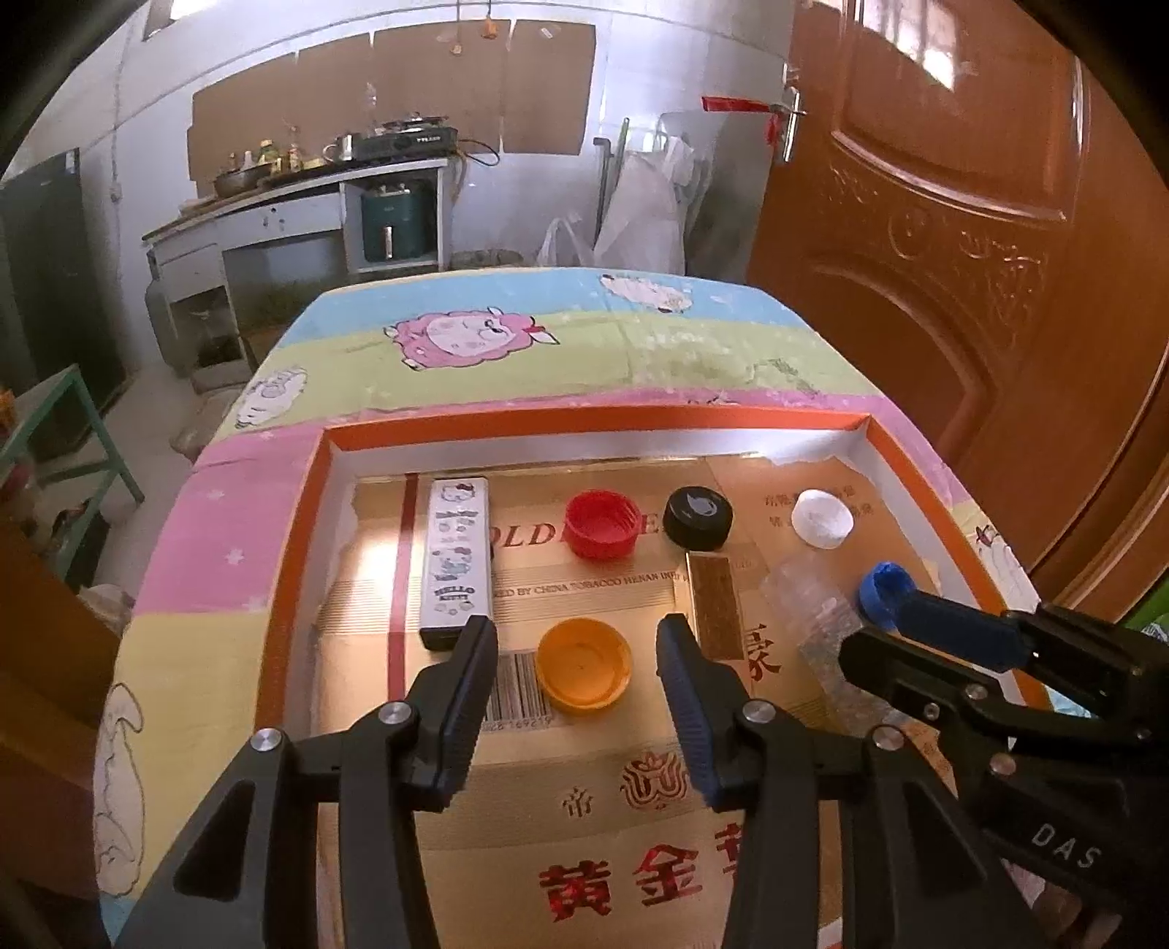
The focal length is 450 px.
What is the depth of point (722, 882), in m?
0.10
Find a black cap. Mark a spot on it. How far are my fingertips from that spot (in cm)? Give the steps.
Where the fingertips would meet: at (579, 627), depth ≈ 13.1 cm
Black cap: at (695, 518), depth ≈ 18.1 cm
Forward = object depth - fingertip depth = 18.1 - 13.1 = 5.0 cm
Right of the fingertips ≈ 4.8 cm
Down from the fingertips ≈ -3.1 cm
Total distance = sqrt(forward^2 + right^2 + down^2) = sqrt(5.0^2 + 4.8^2 + (-3.1)^2) = 7.6 cm
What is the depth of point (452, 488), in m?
0.18
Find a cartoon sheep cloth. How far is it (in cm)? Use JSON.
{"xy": [465, 337], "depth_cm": 31.2}
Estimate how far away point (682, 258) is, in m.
1.18
